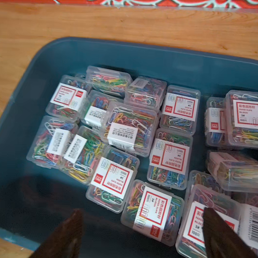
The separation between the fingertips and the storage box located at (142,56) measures 21 centimetres.
